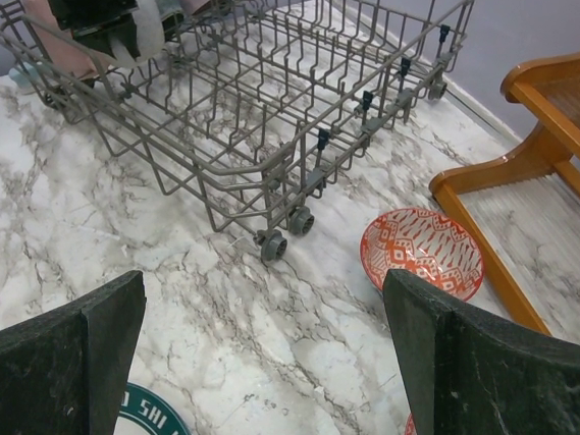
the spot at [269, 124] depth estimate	609 millimeters
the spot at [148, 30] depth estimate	450 millimeters
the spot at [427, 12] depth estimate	673 millimeters
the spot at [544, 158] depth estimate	504 millimeters
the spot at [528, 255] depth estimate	456 millimeters
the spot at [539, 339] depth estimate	81 millimeters
